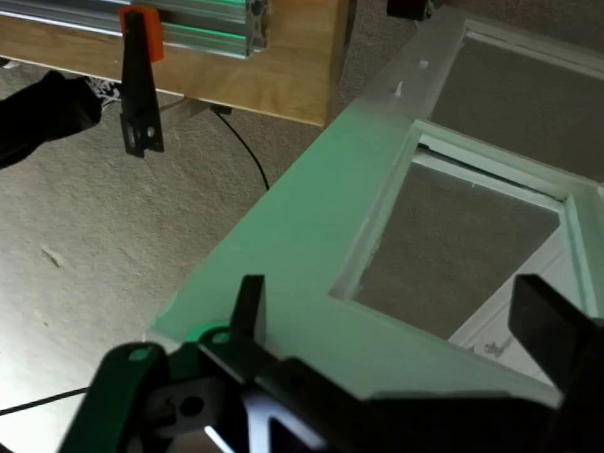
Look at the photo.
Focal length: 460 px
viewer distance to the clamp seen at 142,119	0.35 m
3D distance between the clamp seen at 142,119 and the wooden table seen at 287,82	0.12 m
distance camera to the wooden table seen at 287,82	0.38 m
